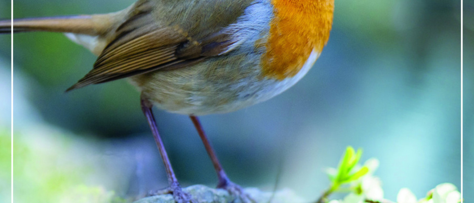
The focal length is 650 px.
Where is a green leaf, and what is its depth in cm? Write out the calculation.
Pixel: (345, 163)
Edges: (339, 180), (350, 147)
Span in pixels = sqrt((350 - 339)**2 + (180 - 147)**2) = 35 px
Physical span ~ 1.1 cm
Depth = focal length * physical span / span in pixels = 650 * 1.1 / 35 = 20.4 cm
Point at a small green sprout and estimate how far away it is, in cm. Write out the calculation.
Pixel: (348, 169)
Edges: (332, 190), (361, 149)
Span in pixels = sqrt((361 - 332)**2 + (190 - 149)**2) = 50 px
Physical span ~ 1.5 cm
Depth = focal length * physical span / span in pixels = 650 * 1.5 / 50 = 19.5 cm
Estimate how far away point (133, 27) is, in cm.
20.9
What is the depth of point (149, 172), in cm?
24.9
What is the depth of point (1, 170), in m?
0.205
